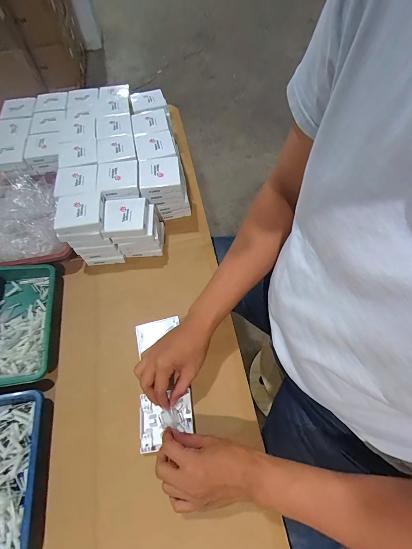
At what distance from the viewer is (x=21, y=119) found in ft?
2.224

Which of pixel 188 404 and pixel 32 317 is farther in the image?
pixel 32 317

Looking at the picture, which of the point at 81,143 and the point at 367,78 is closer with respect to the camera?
the point at 367,78

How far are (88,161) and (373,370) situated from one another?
63.0 centimetres

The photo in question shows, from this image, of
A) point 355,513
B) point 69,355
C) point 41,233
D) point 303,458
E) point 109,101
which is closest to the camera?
point 355,513

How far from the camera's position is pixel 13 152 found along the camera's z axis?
0.624 m

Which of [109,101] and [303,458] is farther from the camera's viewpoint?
[109,101]

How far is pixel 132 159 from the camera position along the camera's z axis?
23.25 inches

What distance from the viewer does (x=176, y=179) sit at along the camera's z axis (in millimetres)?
561

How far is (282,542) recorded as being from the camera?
0.375 m

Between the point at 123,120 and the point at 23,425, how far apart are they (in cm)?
66.8

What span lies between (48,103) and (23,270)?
47.1 cm

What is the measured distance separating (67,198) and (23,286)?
0.208 meters

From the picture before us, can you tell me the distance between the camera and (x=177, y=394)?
1.405 feet

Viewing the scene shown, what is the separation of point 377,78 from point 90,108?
71.3cm

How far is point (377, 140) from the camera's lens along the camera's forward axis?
0.650 ft

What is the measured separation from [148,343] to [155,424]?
5.61 inches

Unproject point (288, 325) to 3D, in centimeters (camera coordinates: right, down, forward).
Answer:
(10.7, 6.6, 34.8)

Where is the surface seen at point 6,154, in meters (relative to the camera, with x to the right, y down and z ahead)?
(-0.459, -0.276, 0.619)

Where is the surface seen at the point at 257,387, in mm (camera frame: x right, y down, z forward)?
(214, 466, 1114)

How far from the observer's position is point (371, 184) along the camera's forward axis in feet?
0.682

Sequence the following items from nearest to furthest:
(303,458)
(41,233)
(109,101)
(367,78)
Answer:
(367,78) < (303,458) < (41,233) < (109,101)

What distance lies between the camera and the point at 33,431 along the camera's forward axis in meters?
0.441
